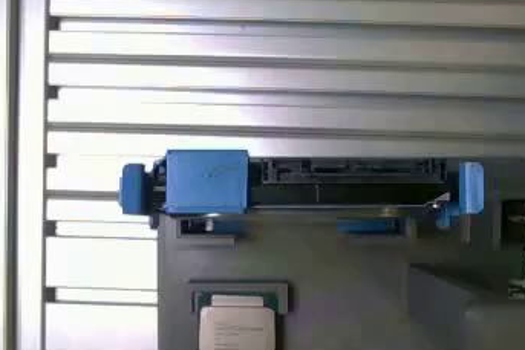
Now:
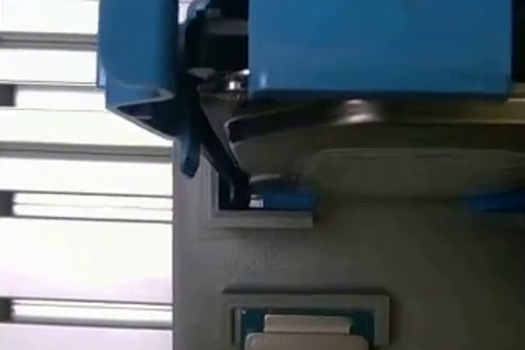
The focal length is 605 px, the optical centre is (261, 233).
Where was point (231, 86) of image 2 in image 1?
[163, 208]
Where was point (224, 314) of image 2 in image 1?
[188, 295]
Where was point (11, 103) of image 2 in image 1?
[56, 165]
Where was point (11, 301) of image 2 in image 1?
[56, 289]
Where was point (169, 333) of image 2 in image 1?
[155, 309]
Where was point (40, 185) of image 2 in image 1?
[75, 217]
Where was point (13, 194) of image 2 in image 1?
[56, 222]
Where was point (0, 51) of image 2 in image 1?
[50, 133]
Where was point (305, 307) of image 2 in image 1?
[237, 291]
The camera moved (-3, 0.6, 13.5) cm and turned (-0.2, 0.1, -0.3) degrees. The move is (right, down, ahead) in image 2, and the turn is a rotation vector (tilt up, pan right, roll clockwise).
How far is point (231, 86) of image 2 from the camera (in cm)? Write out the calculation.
Match in image 1: (163, 208)
Lens distortion: small
With the camera's turn undone = (163, 208) rotated by (0.2, -0.1, 0.3) degrees = (162, 205)
Parallax in y = 205 - 86 = 119 px
Pixels from centre = 205 - 233 = -28 px
Depth = (focal length * move down - pixels from centre * move ahead) / parallax = (605 * 0.6 - (-28) * 13.5) / 119 = (363 - (-378)) / 119 = 741 / 119 = 6.2 cm
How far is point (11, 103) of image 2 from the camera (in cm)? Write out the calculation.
Match in image 1: (56, 165)
Lens distortion: small
With the camera's turn undone = (56, 165) rotated by (0.2, -0.1, 0.3) degrees = (55, 162)
Parallax in y = 162 - 103 = 59 px
Pixels from centre = 162 - 233 = -71 px
Depth = (focal length * move down - pixels from centre * move ahead) / parallax = (605 * 0.6 - (-71) * 13.5) / 59 = (363 - (-958.5)) / 59 = 1321.5 / 59 = 22.4 cm
